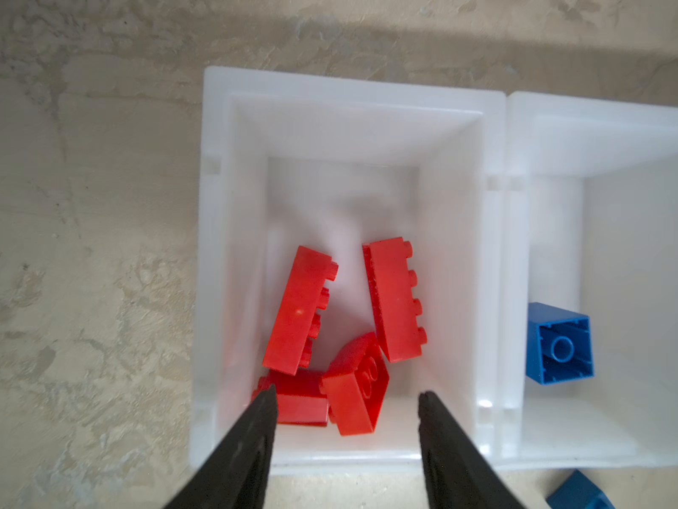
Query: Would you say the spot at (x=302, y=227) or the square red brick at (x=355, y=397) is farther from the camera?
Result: the spot at (x=302, y=227)
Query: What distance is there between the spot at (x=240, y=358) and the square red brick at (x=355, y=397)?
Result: 6.0 centimeters
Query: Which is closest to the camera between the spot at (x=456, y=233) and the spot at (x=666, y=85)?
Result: the spot at (x=456, y=233)
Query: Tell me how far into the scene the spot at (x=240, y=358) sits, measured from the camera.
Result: 13.5 centimeters
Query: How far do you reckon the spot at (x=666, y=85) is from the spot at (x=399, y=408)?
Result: 28.1 centimeters
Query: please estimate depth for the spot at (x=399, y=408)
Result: 17.8 centimeters
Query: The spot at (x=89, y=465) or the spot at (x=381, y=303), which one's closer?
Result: the spot at (x=381, y=303)
